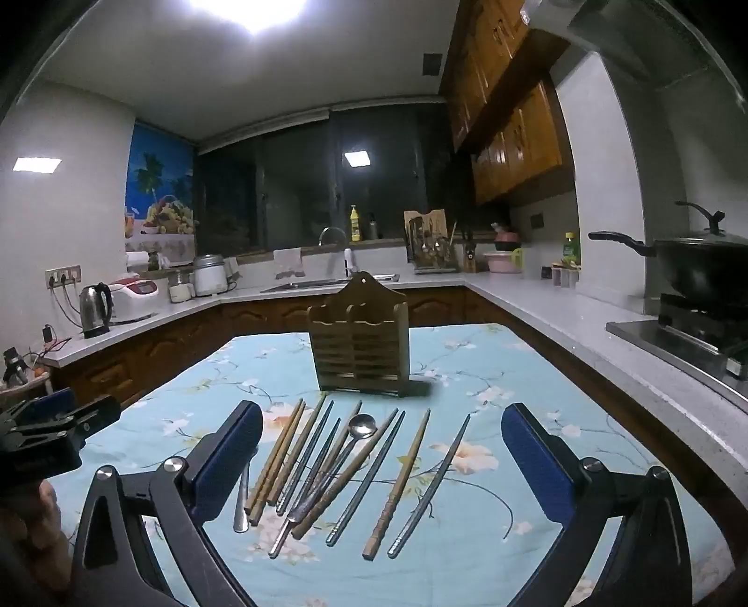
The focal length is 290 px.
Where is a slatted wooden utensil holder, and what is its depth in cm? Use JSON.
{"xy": [359, 329], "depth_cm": 42.1}
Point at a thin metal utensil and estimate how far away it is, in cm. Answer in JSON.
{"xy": [427, 498], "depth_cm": 22.4}
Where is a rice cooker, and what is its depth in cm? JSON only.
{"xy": [209, 266], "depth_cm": 178.8}
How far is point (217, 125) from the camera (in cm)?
178.3
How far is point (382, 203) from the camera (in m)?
2.06
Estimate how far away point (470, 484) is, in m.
0.23
